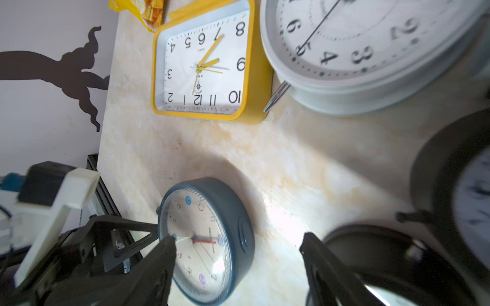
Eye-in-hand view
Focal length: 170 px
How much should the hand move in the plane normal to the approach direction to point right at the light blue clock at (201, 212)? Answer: left by 40 mm / down by 47 mm
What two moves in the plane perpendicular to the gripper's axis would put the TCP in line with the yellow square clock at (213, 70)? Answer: left by 30 mm / up by 74 mm
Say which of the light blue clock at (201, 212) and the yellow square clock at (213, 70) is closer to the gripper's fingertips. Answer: light blue clock
